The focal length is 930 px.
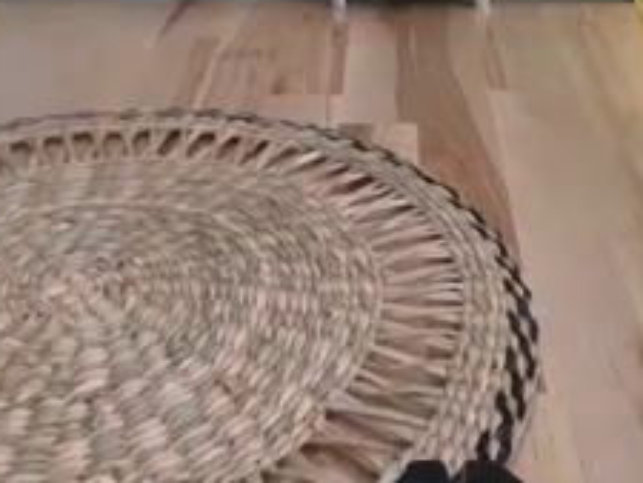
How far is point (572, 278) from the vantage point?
397mm

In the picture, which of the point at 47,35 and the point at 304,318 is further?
the point at 47,35

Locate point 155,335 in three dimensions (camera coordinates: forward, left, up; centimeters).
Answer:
(36.3, 6.4, -3.7)

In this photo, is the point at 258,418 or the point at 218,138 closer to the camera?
the point at 258,418

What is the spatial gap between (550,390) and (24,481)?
0.185m

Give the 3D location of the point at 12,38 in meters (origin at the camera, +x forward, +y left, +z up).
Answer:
(0.687, 0.220, 0.143)

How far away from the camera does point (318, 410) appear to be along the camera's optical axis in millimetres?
320

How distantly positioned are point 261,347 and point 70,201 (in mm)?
153

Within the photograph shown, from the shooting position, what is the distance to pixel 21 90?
598 mm

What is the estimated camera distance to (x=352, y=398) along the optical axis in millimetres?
325

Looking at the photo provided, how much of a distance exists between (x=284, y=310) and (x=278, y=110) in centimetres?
21.6

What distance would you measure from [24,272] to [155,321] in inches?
2.86

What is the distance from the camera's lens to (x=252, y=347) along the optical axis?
1.158ft

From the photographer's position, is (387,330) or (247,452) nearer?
(247,452)

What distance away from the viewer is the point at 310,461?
0.297m

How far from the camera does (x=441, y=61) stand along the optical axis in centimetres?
62.9

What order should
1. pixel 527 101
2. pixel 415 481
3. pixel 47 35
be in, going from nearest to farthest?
pixel 415 481
pixel 527 101
pixel 47 35

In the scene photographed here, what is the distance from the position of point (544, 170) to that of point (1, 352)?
0.933 feet

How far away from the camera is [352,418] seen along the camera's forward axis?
0.315 meters

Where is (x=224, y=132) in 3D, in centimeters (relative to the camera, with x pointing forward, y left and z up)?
(50.7, 5.1, 5.7)

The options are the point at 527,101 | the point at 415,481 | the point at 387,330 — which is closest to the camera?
the point at 415,481

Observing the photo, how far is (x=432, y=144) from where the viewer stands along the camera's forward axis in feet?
1.699

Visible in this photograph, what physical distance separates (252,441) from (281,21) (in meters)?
0.459
